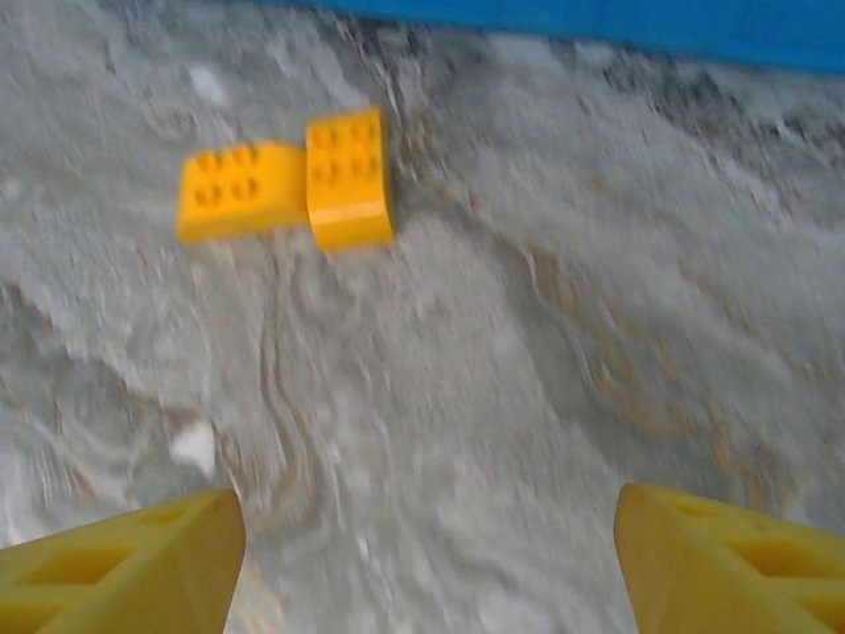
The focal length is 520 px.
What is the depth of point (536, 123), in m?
0.218
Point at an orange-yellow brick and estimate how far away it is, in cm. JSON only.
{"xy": [347, 190], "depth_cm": 20.2}
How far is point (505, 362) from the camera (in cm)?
19.1
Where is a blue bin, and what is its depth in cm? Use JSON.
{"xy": [787, 33], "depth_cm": 17.0}
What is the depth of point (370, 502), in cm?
18.4
